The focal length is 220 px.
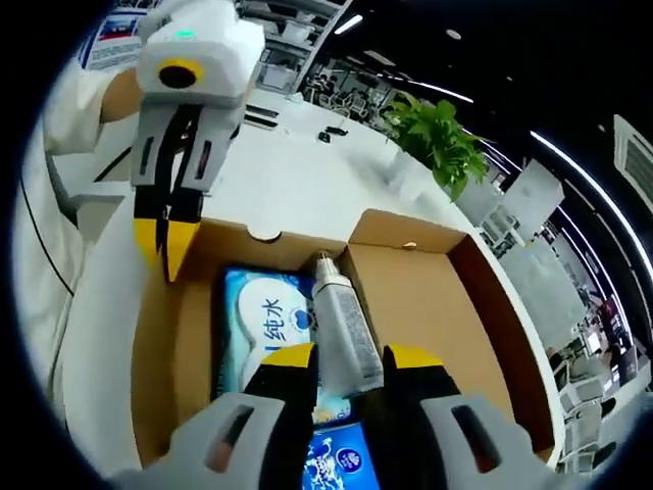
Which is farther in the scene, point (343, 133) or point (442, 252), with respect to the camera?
point (343, 133)

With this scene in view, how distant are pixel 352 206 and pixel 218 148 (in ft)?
1.162

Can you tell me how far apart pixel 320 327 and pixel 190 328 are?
127mm

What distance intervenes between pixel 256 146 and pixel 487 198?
172.3cm

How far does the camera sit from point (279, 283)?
0.556 feet

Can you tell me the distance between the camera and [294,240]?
174mm

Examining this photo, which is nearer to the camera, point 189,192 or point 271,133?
point 189,192

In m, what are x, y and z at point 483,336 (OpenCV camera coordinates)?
(0.149, 0.093, 0.181)

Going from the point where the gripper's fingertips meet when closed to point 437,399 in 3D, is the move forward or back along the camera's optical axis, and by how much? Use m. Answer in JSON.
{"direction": "back", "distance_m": 0.075}

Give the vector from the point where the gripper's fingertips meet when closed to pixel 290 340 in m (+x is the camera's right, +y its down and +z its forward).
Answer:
(-0.049, 0.009, 0.011)

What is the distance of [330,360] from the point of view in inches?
5.12

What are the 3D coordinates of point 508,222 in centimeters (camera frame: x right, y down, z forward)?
(237.0, -39.1, 240.2)

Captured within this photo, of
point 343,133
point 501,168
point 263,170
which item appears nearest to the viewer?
point 263,170

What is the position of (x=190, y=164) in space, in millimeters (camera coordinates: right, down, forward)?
(-97, -54, 103)

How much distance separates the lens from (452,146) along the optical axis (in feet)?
1.618

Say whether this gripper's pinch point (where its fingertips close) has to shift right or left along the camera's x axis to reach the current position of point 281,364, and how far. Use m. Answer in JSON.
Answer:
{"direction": "left", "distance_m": 0.038}

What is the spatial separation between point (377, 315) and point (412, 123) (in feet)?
1.889

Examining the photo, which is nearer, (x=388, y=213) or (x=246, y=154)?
(x=388, y=213)

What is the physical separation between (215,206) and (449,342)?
0.333m

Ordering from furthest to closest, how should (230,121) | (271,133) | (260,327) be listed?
(271,133)
(260,327)
(230,121)

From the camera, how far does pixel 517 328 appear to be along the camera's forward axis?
0.161m

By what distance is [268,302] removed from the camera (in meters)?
0.151

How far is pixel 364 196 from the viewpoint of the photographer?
0.512 m

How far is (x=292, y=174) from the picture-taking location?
1.407 feet

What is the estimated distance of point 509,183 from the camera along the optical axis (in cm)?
369.5

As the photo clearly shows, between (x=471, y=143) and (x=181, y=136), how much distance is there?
0.660 metres

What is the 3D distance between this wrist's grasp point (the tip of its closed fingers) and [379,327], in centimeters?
2.4
